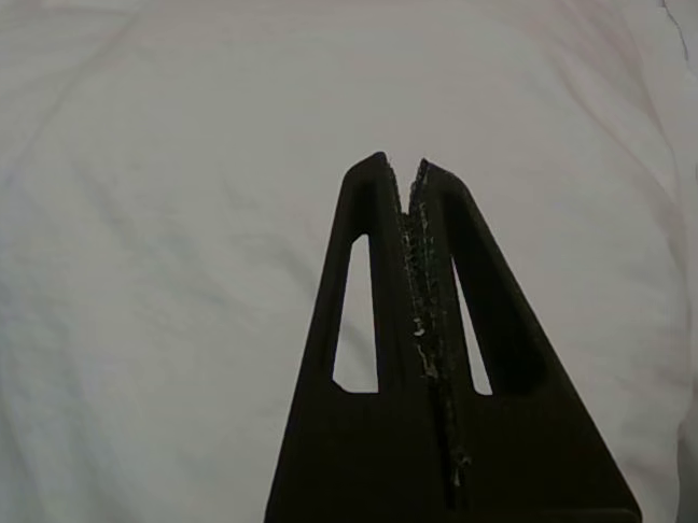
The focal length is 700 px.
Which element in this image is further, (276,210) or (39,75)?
(39,75)

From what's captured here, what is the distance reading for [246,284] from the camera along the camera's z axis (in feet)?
1.13

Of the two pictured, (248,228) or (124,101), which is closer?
(248,228)

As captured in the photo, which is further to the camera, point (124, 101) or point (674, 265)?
point (124, 101)

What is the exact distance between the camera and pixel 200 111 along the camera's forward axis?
1.294 ft

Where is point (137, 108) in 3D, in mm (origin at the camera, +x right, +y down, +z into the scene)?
(-124, -90, 402)

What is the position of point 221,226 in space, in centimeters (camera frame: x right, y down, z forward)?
(-6.5, -1.8, 35.7)

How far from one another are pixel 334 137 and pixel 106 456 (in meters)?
0.20

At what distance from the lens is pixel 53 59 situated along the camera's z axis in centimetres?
49.0

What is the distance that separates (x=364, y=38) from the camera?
42.4 centimetres

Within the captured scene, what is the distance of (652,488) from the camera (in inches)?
12.85

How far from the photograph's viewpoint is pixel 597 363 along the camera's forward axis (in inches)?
12.70

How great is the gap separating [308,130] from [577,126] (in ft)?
0.47

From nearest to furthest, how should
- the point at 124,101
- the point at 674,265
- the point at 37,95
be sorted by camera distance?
the point at 674,265 → the point at 124,101 → the point at 37,95

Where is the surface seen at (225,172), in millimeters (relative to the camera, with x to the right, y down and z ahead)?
(-66, -48, 370)

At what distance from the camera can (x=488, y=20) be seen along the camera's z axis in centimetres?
42.1

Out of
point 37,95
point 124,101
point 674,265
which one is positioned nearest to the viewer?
point 674,265

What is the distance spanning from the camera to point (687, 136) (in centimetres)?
48.0

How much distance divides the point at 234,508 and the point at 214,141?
189 millimetres

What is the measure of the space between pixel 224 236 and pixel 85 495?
0.14 m

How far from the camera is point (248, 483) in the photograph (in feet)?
1.06

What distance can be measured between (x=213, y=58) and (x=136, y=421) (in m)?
0.22

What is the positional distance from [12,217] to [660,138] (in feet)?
1.17
